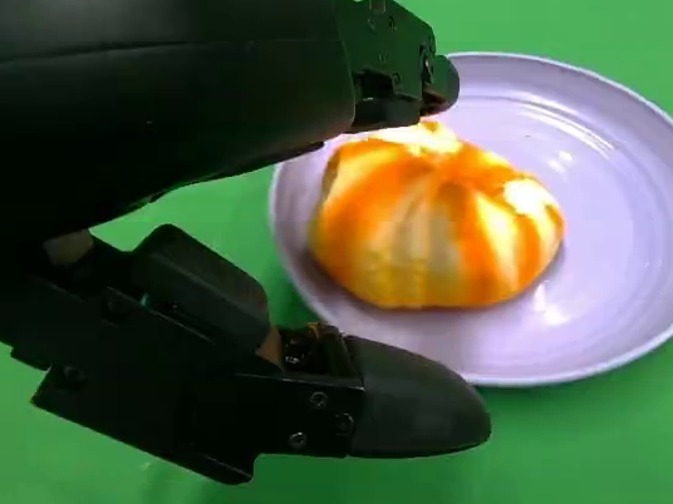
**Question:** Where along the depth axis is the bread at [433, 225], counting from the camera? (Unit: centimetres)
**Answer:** 19.1 centimetres

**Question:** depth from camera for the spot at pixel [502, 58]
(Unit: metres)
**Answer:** 0.282 metres

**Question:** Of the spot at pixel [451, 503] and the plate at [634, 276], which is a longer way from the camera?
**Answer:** The plate at [634, 276]

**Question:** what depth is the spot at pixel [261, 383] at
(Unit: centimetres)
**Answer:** 8.9 centimetres

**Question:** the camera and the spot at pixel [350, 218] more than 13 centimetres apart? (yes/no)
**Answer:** Yes

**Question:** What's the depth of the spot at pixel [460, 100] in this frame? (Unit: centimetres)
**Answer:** 28.8 centimetres

